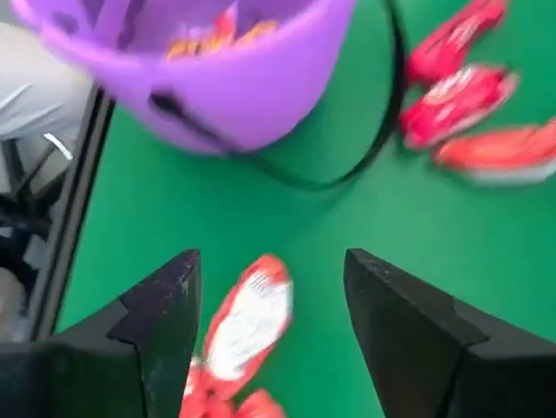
If I'm looking through this camera, how far away is the red packet at (x=251, y=321)?
a: 67 millimeters
b: 230 millimeters
c: 425 millimeters
d: 124 millimeters
b: 230 millimeters

Let me know the length of the red packet at (x=251, y=321).
a: 41 millimeters
b: 58 millimeters
c: 82 millimeters
c: 82 millimeters

More than 80 millimeters wide: is that true of the red packet at (x=251, y=321)?
a: No
b: Yes
a: No

